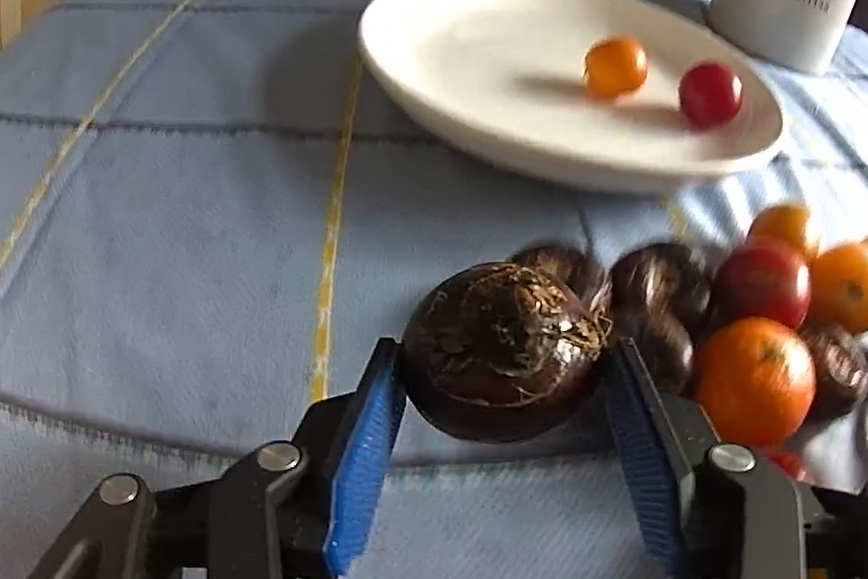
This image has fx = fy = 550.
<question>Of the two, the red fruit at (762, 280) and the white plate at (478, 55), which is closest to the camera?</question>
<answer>The red fruit.</answer>
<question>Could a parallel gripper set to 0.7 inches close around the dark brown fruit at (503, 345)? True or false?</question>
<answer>False.</answer>
